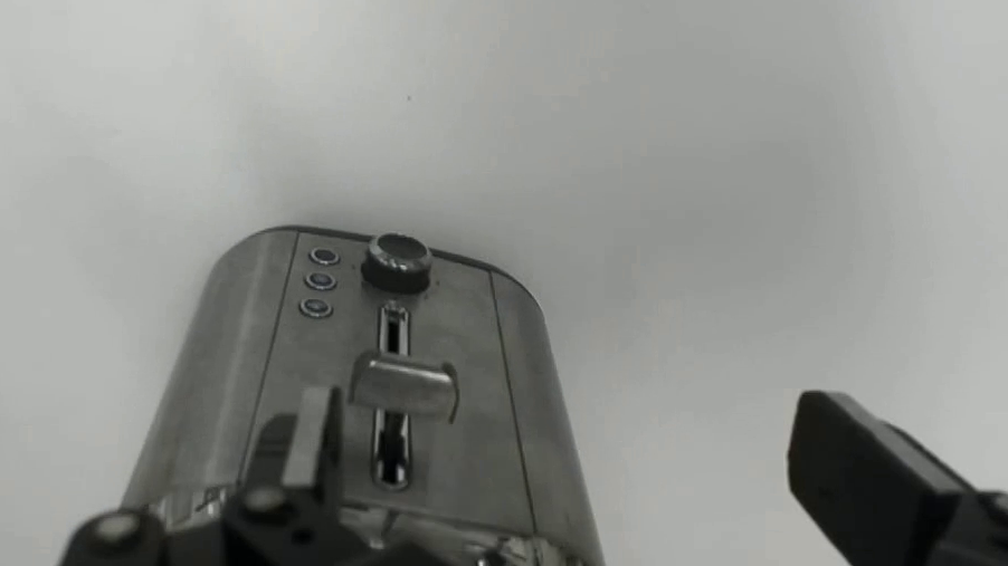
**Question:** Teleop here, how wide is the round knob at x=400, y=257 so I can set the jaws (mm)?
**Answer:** I'd estimate 25mm.

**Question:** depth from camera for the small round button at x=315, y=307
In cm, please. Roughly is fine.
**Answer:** Looks like 30cm.

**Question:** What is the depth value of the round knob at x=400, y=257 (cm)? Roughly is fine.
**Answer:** Looks like 32cm.

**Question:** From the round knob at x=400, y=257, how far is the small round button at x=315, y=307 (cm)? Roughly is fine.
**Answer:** Close to 4cm.

